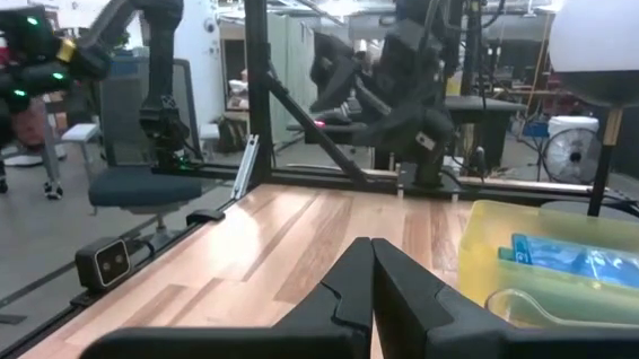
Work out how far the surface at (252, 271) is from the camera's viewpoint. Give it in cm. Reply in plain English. 46.6 centimeters, roughly.
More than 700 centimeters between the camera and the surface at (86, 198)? Nope
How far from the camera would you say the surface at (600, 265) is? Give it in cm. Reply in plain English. 36.5 centimeters from the camera.
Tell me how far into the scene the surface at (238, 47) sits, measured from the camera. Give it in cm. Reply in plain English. About 457.0 centimeters.
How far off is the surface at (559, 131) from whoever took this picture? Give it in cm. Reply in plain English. Somewhere near 335.8 centimeters.
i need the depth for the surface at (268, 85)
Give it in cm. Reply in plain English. That's 76.5 centimeters.
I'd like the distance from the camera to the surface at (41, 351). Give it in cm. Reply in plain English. Roughly 33.7 centimeters.
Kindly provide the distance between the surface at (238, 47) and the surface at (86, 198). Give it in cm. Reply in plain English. The distance is about 247.7 centimeters.
